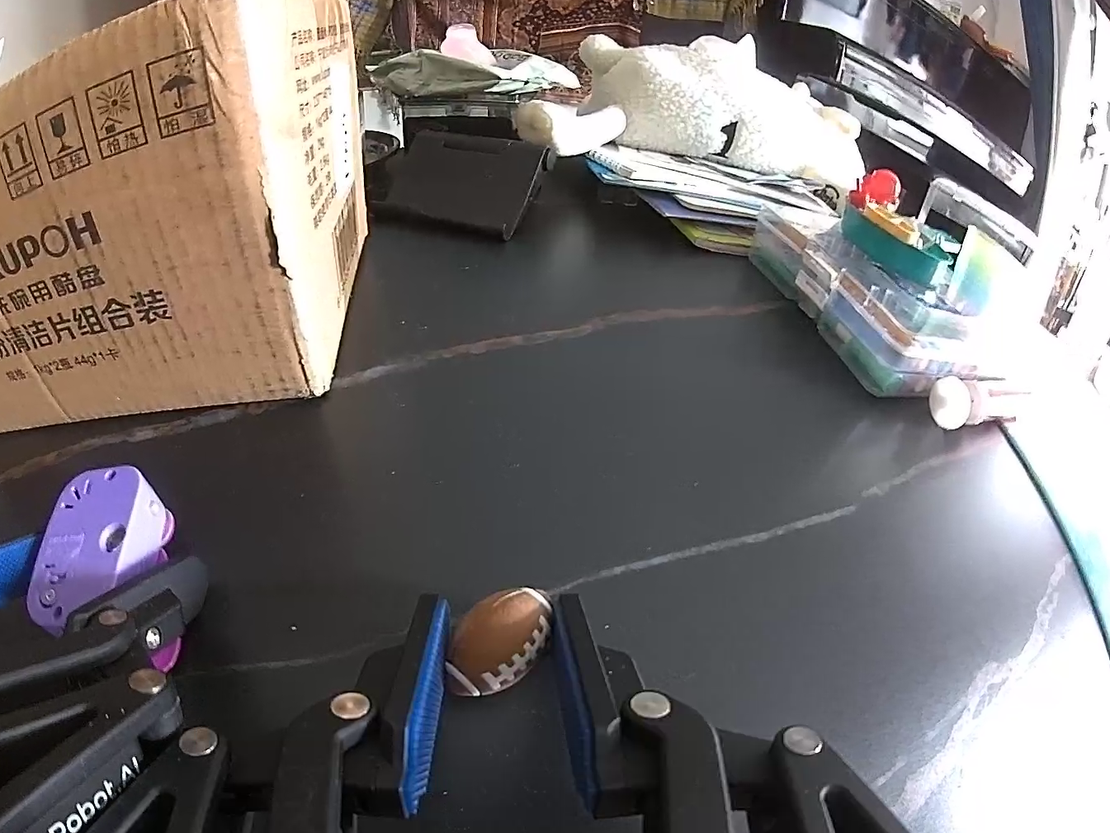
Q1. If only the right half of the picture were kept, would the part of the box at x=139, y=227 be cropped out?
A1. Yes

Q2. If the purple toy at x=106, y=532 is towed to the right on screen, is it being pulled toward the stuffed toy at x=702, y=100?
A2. Yes

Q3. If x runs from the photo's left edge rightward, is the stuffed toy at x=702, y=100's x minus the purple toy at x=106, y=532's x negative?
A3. No

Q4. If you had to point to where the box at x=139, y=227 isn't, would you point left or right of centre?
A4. Right

